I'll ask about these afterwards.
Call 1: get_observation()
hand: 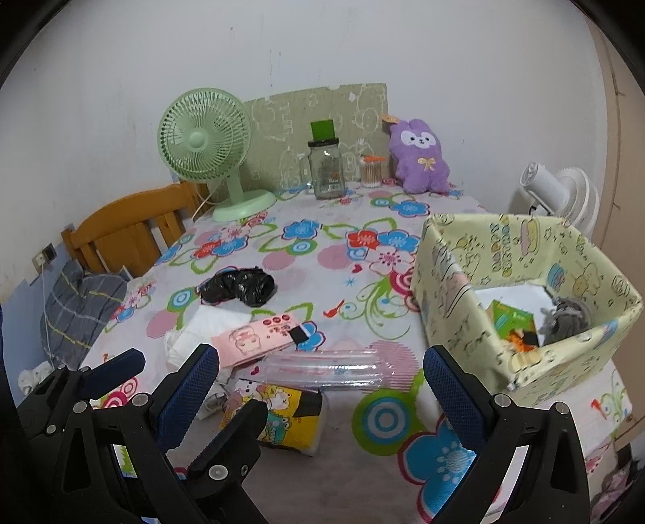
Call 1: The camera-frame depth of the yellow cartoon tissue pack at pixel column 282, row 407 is 16.0 cm.
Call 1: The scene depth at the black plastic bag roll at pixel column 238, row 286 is 28.5 cm.
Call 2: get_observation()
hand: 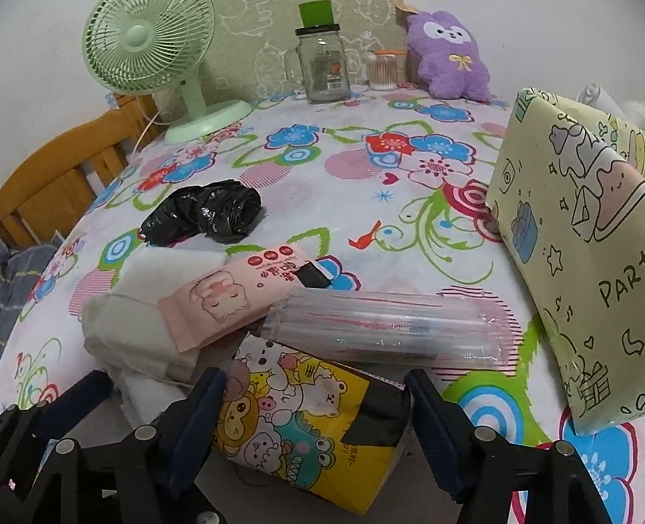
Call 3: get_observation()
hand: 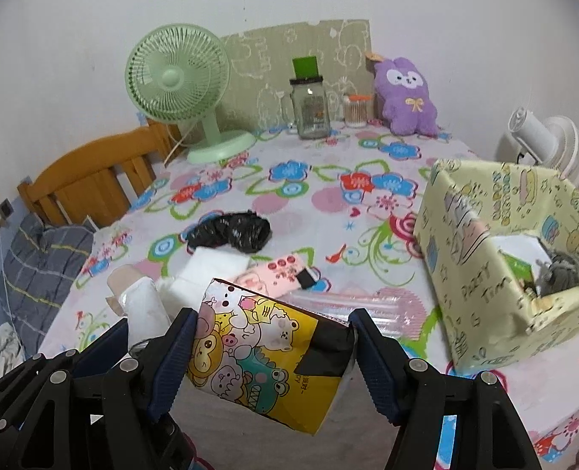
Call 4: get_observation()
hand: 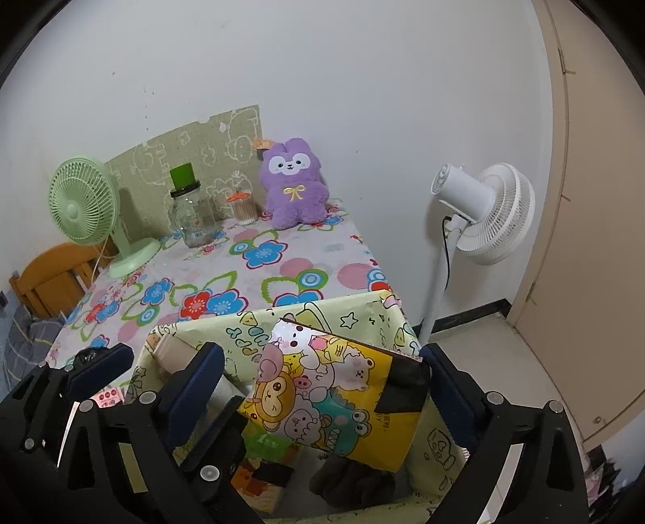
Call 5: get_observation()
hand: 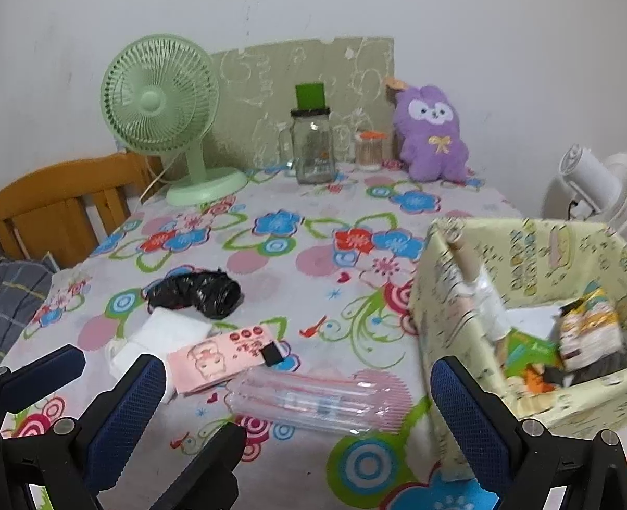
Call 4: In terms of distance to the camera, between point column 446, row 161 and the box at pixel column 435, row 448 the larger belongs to point column 446, row 161.
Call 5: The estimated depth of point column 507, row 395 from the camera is 9.9 cm.
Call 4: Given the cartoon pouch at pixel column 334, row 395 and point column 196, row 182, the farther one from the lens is point column 196, row 182.
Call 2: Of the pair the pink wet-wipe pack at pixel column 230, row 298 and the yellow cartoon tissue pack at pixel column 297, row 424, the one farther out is the pink wet-wipe pack.
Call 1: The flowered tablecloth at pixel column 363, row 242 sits 37.2 cm from the camera.
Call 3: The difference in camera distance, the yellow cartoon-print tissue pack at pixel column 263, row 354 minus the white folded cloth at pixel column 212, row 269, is -15.4 cm.
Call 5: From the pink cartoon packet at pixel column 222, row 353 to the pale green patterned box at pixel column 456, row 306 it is 17.8 cm.
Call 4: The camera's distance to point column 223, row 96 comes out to 44.5 cm.
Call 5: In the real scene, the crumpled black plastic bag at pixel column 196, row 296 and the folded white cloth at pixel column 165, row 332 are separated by 5.1 cm, point to point.
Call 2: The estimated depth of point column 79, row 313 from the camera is 18.5 cm.
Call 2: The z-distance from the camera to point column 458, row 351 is 11.5 cm.
